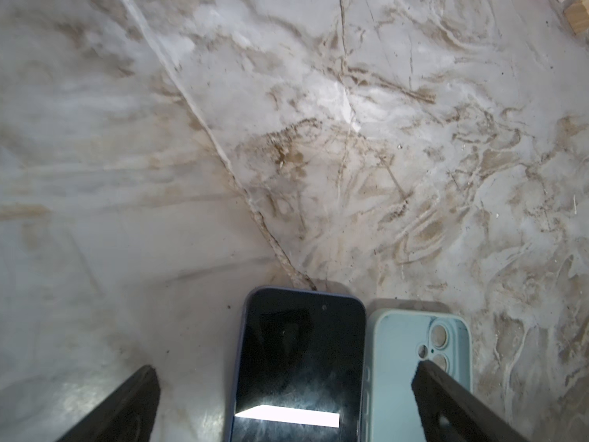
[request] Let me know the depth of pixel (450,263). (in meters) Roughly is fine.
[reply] ~0.19 meters
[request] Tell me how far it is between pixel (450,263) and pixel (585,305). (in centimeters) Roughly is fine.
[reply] ~16 centimeters
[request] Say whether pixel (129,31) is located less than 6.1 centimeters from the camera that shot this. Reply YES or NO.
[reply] NO
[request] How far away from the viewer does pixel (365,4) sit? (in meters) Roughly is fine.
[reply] ~0.20 meters
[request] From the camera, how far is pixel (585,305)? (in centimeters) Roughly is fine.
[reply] ~24 centimeters
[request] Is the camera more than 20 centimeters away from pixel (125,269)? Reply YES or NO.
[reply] NO
